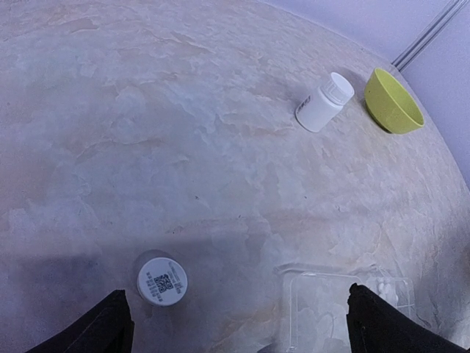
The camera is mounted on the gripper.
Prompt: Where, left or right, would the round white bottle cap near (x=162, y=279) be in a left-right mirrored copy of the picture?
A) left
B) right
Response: B)

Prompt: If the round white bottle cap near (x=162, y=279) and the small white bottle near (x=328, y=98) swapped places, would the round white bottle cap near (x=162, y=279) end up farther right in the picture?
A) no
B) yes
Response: B)

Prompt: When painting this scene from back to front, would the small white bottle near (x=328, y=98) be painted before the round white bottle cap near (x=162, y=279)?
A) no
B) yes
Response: B)

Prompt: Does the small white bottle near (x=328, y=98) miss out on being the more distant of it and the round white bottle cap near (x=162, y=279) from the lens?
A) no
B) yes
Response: A)

